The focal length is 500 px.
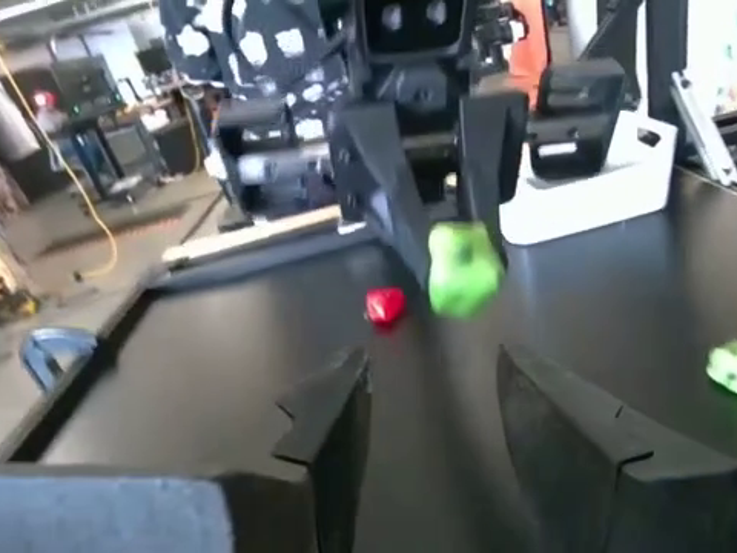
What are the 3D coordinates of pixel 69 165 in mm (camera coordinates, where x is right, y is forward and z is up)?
(-2432, 4173, 908)

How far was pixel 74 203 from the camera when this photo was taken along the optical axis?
4.505m

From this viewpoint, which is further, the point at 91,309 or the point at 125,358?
the point at 91,309

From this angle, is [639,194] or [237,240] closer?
[639,194]

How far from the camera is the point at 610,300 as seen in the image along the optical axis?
15.75 inches

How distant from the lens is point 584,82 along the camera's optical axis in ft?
0.710

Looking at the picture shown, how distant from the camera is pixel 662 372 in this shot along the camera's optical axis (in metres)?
0.317

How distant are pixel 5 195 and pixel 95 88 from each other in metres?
1.104

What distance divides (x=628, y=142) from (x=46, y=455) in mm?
675

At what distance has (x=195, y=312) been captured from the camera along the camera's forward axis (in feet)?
1.998

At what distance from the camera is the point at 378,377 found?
15.76 inches

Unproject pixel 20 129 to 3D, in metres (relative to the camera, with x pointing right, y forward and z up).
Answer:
(-2.688, 3.976, 1.135)

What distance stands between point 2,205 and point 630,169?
4758 mm

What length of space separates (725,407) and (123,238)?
410.7cm

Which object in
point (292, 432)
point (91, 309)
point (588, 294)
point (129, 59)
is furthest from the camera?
point (129, 59)

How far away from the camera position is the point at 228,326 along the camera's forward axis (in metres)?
0.553

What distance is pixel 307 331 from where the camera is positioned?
49.6cm
